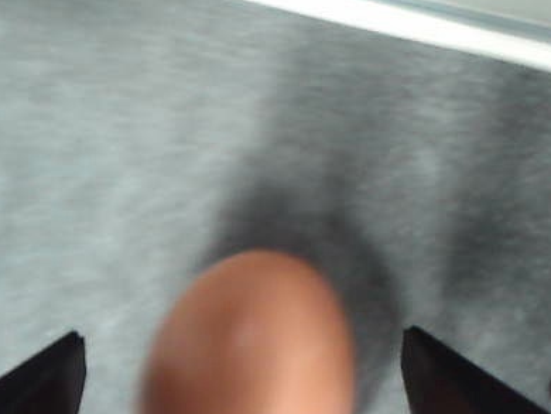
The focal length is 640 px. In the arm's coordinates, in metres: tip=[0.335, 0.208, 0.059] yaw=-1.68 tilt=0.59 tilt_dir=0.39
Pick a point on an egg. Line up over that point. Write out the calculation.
Egg: at (246, 400)
Spot straight below the gripper: (248, 350)
Gap right in the image ≈ 0.001 m
Gap up in the image ≈ -0.009 m
Image right, in the arm's axes = (cos(yaw), sin(yaw)) = (cos(-1.68), sin(-1.68)) = (-0.109, -0.994)
Image up, in the arm's axes = (-sin(yaw), cos(yaw)) = (0.994, -0.109)
Move = gap right × image right + gap up × image up = 0.001 × (-0.109, -0.994) + (-0.009) × (0.994, -0.109) = (-0.009, 0.000) m
Goal = tip + move = (0.335, 0.208) + (-0.009, 0.000) = (0.326, 0.208) m
Distance to move = √((-0.009)² + 0.000²) = 0.009 m
Lined up to begin with (within 0.02 m)? 0.009 < 0.02, so yes
